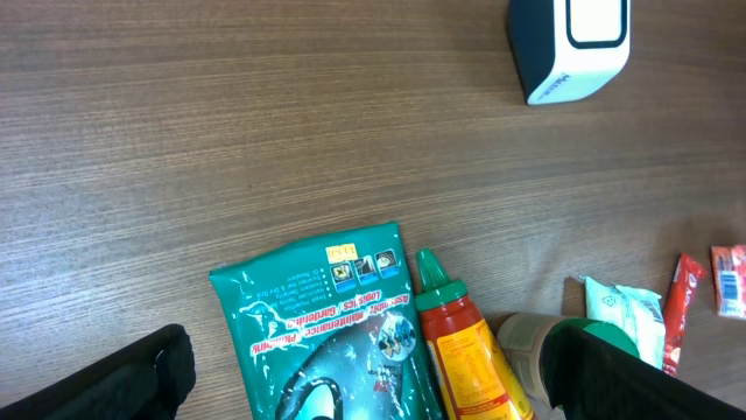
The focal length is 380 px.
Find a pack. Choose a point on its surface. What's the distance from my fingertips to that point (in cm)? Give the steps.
Where the fingertips would meet: pixel (370, 345), depth: about 9.5 cm
Pack: pixel (317, 299), depth: about 26.2 cm
Ahead = object depth - fingertip depth = 26.2 - 9.5 = 16.7 cm
Right of the fingertips: about -3.8 cm
Down from the fingertips: about 2.7 cm
Straight-line distance = sqrt(ahead^2 + right^2 + down^2) = sqrt(16.7^2 + (-3.8)^2 + 2.7^2) = 17.3 cm
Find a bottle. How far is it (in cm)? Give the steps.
Location: (480, 386)
Edges: (432, 357), (488, 329)
Size in pixels = sqrt((488 - 432)^2 + (357 - 329)^2) = 63 px
True size: about 4.5 cm
Distance from the camera = focal length * true size / size in pixels = 380 * 4.5 / 63 = 27.1 cm
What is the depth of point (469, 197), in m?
0.34
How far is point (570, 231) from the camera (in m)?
0.36
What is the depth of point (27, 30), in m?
0.26
